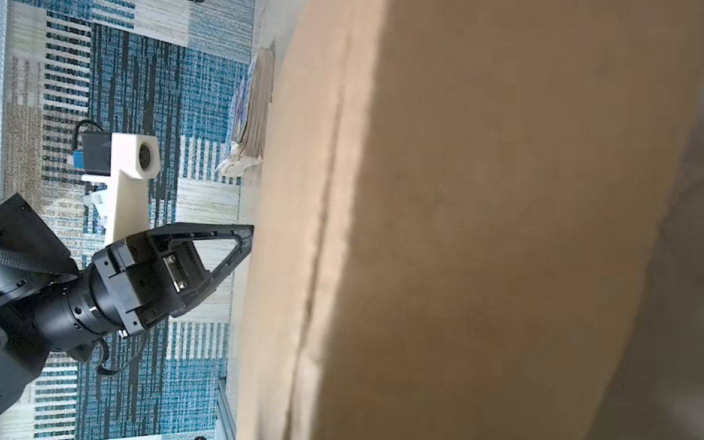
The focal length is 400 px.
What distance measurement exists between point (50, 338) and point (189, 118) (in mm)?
503

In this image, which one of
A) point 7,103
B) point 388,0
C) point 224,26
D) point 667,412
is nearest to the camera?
point 388,0

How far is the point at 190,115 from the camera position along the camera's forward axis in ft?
2.455

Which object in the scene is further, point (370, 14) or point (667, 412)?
point (667, 412)

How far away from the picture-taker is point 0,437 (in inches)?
25.20

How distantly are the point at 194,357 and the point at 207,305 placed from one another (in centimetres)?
10.1

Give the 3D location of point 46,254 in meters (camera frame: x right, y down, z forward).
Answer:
(-0.238, 0.026, 0.309)

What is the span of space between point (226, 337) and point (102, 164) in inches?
21.75

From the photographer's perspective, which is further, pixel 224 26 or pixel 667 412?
pixel 224 26

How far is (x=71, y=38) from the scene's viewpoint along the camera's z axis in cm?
67.2

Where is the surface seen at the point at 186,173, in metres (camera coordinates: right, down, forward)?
(-0.304, -0.076, 0.748)

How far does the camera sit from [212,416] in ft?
2.568

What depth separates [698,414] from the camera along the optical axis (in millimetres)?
95

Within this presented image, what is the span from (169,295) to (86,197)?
499 mm

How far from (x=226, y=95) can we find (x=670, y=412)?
2.579ft

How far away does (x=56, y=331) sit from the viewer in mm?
317

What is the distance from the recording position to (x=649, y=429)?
10.4 cm

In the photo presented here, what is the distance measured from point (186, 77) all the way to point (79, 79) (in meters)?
0.164

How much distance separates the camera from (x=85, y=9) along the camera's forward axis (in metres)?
0.680

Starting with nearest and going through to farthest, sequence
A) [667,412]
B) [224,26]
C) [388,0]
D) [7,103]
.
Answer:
1. [388,0]
2. [667,412]
3. [7,103]
4. [224,26]

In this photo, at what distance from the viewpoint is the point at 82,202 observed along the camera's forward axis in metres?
0.683

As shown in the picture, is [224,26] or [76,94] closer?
[76,94]

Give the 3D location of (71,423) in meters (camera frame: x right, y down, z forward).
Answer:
(-0.507, 0.344, 0.685)
